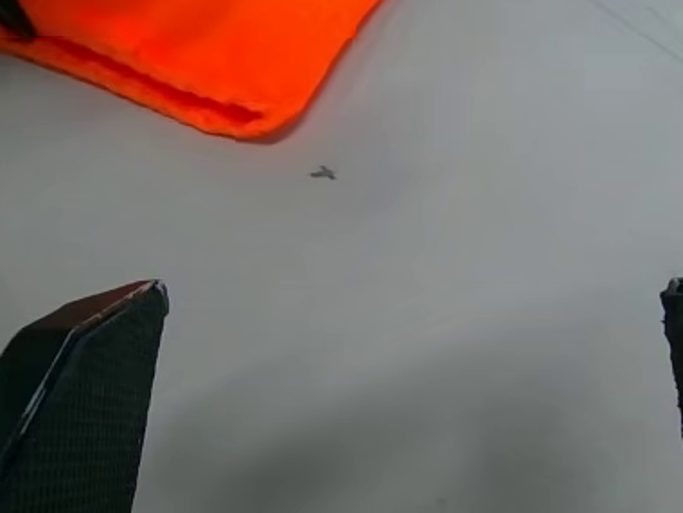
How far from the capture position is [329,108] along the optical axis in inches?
10.45

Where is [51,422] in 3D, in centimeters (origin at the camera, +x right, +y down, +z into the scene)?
(-2.7, 1.5, 6.6)

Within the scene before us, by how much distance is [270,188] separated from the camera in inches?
9.27

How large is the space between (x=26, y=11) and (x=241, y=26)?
7.9cm

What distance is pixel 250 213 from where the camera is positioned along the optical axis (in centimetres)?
22.7

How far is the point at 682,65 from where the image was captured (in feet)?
1.082

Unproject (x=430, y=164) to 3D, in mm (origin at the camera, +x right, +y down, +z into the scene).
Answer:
(32, -33, 254)

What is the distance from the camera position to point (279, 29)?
280 millimetres

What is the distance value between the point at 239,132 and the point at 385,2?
12.1 cm

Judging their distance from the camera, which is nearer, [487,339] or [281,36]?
[487,339]

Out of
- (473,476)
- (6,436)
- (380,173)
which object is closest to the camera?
(6,436)

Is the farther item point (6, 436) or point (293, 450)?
point (293, 450)

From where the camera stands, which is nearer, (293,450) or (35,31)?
(293,450)

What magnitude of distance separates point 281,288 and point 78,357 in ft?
0.449

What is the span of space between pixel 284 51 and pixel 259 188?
2.69 inches

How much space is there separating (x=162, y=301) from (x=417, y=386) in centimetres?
10.6

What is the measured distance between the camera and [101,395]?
0.078 m

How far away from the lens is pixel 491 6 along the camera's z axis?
0.336 m

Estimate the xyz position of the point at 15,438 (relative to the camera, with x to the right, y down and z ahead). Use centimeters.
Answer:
(-2.8, 1.6, 6.2)

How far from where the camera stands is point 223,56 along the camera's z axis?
0.263m

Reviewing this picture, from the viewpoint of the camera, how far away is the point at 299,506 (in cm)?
16.6

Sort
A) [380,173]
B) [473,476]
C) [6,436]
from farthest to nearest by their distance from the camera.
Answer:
[380,173] → [473,476] → [6,436]
